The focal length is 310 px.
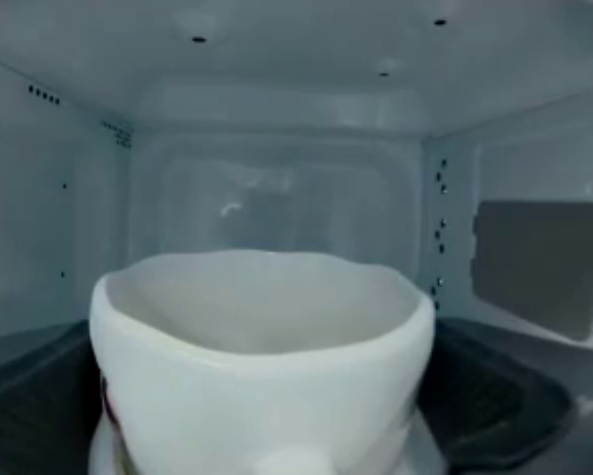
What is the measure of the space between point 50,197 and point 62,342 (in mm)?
135

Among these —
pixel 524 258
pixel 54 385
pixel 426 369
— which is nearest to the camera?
pixel 54 385

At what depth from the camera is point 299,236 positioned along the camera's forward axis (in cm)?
28.0

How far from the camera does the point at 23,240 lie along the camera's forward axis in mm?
141

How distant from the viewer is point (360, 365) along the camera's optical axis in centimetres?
7.2

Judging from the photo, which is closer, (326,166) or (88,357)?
(88,357)

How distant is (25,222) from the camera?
14.1 centimetres

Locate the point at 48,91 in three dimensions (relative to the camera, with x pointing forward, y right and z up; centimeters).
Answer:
(12.7, -13.9, 7.6)

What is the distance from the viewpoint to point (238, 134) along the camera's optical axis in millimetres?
252

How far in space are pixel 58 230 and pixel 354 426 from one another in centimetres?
20.5

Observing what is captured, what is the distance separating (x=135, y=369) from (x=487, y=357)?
0.087m

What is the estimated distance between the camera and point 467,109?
17.4cm

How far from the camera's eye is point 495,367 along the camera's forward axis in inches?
2.78

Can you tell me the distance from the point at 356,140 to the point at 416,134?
52 mm

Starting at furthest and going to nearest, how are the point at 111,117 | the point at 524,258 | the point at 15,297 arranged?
the point at 111,117 → the point at 524,258 → the point at 15,297

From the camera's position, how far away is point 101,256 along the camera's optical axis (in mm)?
229

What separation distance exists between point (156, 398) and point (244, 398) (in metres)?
0.022

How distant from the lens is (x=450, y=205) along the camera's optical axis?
0.794ft

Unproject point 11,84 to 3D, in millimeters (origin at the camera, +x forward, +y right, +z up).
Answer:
(99, -136, 66)

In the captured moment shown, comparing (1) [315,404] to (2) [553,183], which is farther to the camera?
(2) [553,183]

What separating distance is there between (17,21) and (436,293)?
319mm

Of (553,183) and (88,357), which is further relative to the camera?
(553,183)

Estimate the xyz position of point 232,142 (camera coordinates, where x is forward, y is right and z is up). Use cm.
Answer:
(25.6, -5.6, 8.2)
